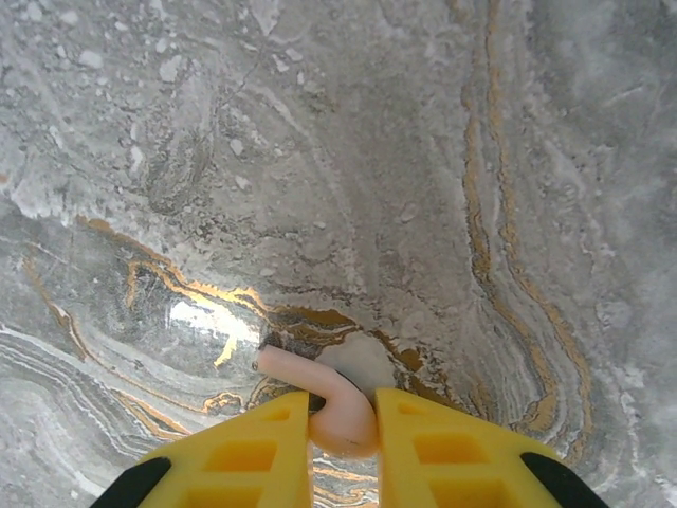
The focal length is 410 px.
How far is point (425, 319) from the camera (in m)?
0.086
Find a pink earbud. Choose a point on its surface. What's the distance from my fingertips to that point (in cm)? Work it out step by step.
Where the fingertips would meet: pixel (344, 410), depth ~ 9.3 cm
Pink earbud: pixel (330, 400), depth ~ 9.0 cm
Forward = object depth - fingertip depth = 9.0 - 9.3 = -0.3 cm
Right of the fingertips ~ -0.3 cm
Down from the fingertips ~ -0.4 cm
Distance = sqrt(forward**2 + right**2 + down**2) = sqrt((-0.3)**2 + (-0.3)**2 + (-0.4)**2) = 0.6 cm
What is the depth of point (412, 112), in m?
0.075
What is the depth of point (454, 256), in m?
0.082
